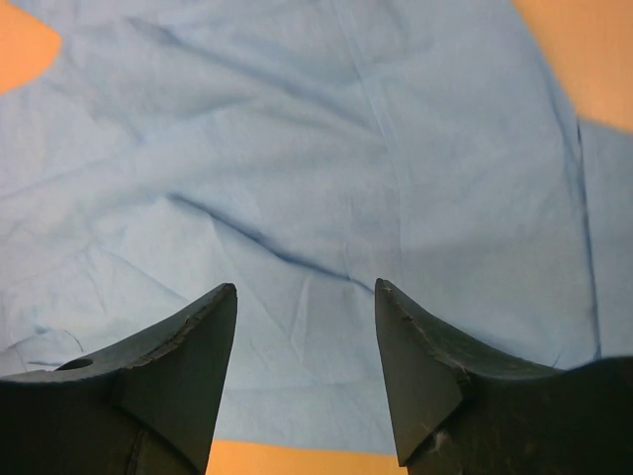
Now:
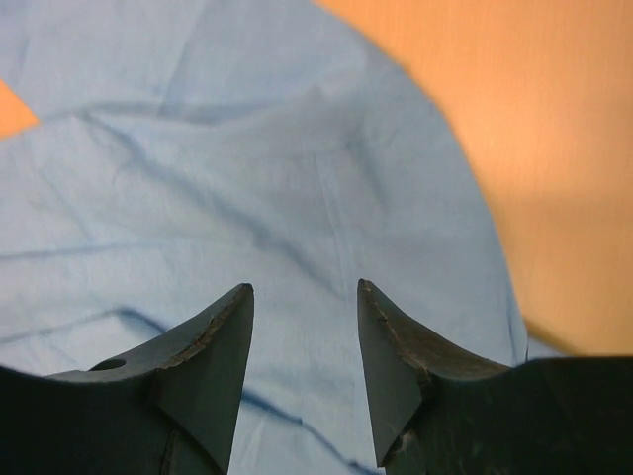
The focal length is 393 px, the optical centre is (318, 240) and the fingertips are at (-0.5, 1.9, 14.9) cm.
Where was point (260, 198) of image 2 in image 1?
[286, 49]
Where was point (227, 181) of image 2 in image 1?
[254, 39]
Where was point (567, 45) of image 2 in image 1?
out of view
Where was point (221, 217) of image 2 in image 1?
[251, 76]
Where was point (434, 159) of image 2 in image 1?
out of view
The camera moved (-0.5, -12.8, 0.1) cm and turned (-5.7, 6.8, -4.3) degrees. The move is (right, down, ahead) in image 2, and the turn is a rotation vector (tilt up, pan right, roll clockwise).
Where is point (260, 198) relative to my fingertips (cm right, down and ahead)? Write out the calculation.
Match in image 1: (286, 49)
Lens distortion: small
Corrected for the turn = (286, 49) rotated by (5.7, -6.8, 4.3) degrees = (252, -9)
Parallax in y = -9 - 198 = -207 px
Pixels from centre = -9 - 240 = -249 px
Depth = (focal length * move down - pixels from centre * move ahead) / parallax = (393 * (-12.8) - (-249) * 0.1) / (-207) = (-5030.4 - (-24.9)) / (-207) = -5005.5 / (-207) = 24.2 cm
Right of the camera = (x - centre x) * depth / focal length = (260 - 318) * 24.2 / 393 = -3.6 cm
Down from the camera = (y - centre y) * depth / focal length = (198 - 240) * 24.2 / 393 = -2.6 cm
Offset = (right, down, depth) - fingertips = (-3.6, -2.6, 24.2) - (-0.5, 1.9, 14.9) = (-3.1, -4.5, 9.3) cm
Between the fingers? no
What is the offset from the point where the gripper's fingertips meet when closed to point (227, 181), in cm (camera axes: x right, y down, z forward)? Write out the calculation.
Match in image 1: (254, 39)
Lens distortion: small
Corrected for the turn = (254, 39) rotated by (5.7, -6.8, 4.3) degrees = (218, -26)
Parallax in y = -26 - 181 = -207 px
Pixels from centre = -26 - 240 = -266 px
Depth = (focal length * move down - pixels from centre * move ahead) / parallax = (393 * (-12.8) - (-266) * 0.1) / (-207) = (-5030.4 - (-26.6)) / (-207) = -5003.8 / (-207) = 24.2 cm
Right of the camera = (x - centre x) * depth / focal length = (227 - 318) * 24.2 / 393 = -5.6 cm
Down from the camera = (y - centre y) * depth / focal length = (181 - 240) * 24.2 / 393 = -3.6 cm
Offset = (right, down, depth) - fingertips = (-5.6, -3.6, 24.2) - (-0.5, 1.9, 14.9) = (-5.1, -5.5, 9.3) cm
Between the fingers? no
